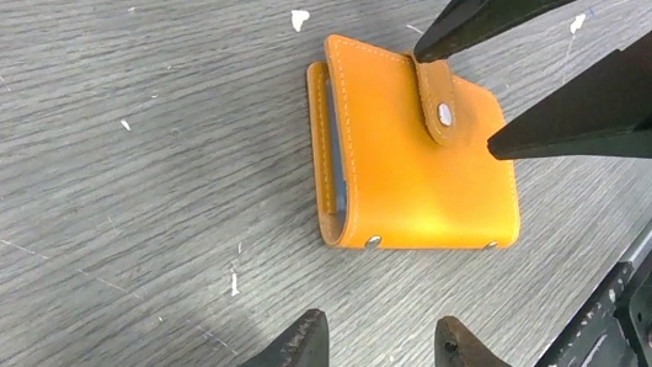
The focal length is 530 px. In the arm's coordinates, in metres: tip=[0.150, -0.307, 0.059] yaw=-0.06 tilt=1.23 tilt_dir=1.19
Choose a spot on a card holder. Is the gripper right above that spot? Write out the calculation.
Card holder: at (416, 189)
Spot straight below the gripper: (291, 338)
Error right in the image: about 0.039 m
Error up in the image: about 0.057 m
Image right, in the arm's axes = (cos(yaw), sin(yaw)) = (cos(-0.06), sin(-0.06)) = (0.998, -0.060)
Image up, in the arm's axes = (-sin(yaw), cos(yaw)) = (0.060, 0.998)
Move = error right * image right + error up * image up = 0.039 * (0.998, -0.060) + 0.057 * (0.060, 0.998) = (0.042, 0.055) m
Target = tip + move = (0.150, -0.307) + (0.042, 0.055) = (0.192, -0.252) m
Length of the move = sqrt(0.042^2 + 0.055^2) = 0.069 m
Lined up (within 0.02 m)? 0.069 >= 0.02, so no
